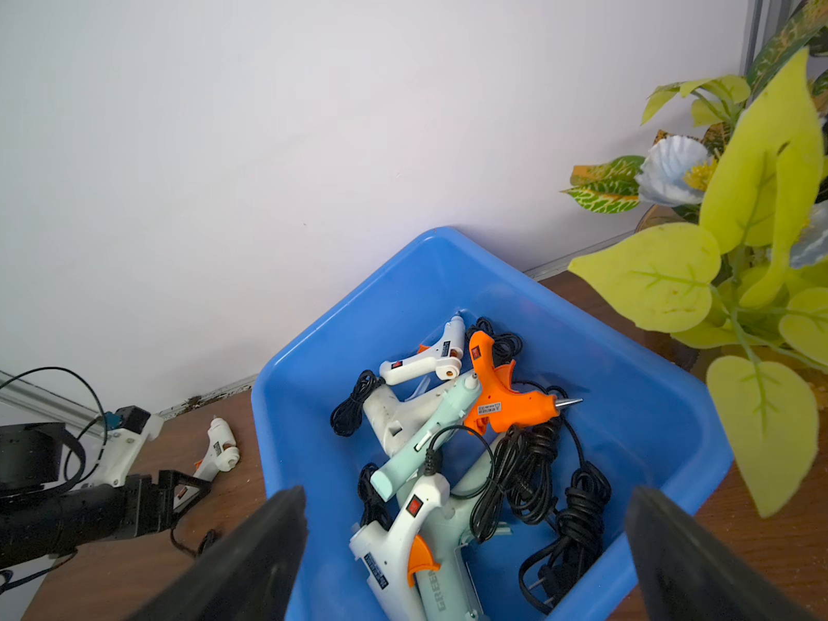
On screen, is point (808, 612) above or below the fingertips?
below

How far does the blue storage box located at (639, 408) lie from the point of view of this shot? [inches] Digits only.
10.7

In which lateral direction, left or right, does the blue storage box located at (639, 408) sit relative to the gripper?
right

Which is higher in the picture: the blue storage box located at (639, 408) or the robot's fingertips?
the blue storage box located at (639, 408)

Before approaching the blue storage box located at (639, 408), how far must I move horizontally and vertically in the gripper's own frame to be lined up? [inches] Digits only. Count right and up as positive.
5.7, -3.8

